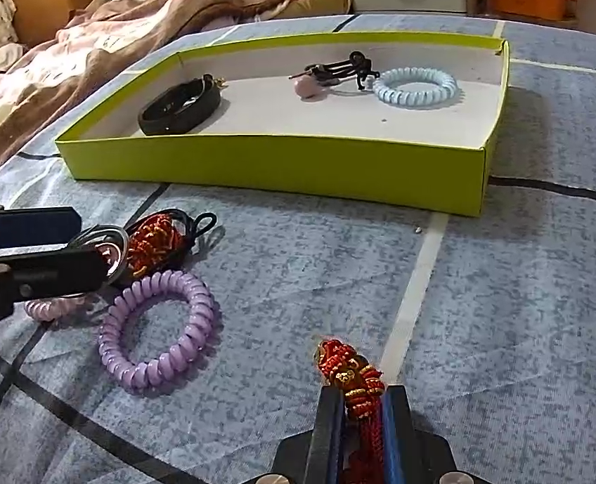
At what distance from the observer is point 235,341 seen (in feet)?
0.496

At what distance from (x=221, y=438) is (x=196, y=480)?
0.016m

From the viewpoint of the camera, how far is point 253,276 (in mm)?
174

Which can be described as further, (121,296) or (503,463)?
(121,296)

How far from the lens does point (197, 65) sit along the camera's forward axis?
1.172 feet

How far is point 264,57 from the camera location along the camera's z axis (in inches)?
12.84

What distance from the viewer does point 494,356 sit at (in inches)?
4.81

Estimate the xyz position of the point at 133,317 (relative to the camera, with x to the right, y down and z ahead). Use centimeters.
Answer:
(-7.0, 3.0, 17.2)

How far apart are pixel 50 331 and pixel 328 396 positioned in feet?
0.465

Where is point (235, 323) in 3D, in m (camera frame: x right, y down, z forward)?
(-0.023, 0.030, 0.157)

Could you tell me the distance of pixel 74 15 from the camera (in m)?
1.874

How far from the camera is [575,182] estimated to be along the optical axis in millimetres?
171

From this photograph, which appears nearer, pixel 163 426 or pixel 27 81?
pixel 163 426

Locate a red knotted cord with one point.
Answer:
[355, 376]

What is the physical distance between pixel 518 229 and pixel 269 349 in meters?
0.108

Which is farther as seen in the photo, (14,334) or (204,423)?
(14,334)

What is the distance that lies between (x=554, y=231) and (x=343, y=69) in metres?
0.193

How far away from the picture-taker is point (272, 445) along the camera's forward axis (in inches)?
4.69
